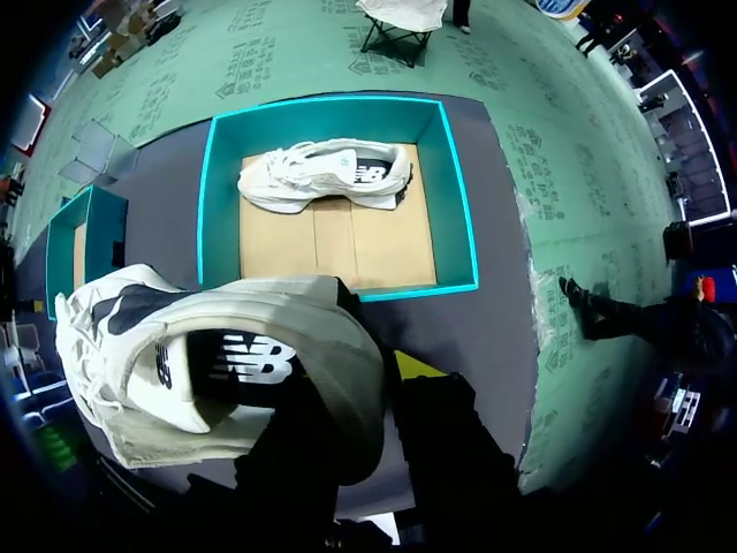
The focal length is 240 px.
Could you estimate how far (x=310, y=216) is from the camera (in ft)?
1.365

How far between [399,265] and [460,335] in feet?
0.614

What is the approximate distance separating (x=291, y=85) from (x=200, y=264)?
1587mm

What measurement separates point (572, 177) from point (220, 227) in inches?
95.23

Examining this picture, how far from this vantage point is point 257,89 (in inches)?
47.50

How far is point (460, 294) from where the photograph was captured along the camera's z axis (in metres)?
0.451

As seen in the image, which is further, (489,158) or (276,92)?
(276,92)

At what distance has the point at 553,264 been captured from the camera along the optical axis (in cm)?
138.6

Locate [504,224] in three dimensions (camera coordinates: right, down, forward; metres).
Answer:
(0.288, -0.090, 0.478)

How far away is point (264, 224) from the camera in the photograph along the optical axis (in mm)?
404

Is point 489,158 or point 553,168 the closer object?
point 489,158

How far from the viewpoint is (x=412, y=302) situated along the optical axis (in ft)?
1.437

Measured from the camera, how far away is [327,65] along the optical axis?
51.13 inches

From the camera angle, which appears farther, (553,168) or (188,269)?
(553,168)

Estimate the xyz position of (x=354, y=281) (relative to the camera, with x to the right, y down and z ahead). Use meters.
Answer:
(-0.034, 0.028, 0.418)

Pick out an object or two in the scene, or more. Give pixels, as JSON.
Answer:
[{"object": "shoe", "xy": [220, 369]}]

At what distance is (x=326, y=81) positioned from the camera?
1.284 metres

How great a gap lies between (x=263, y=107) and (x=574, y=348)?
7.402 feet
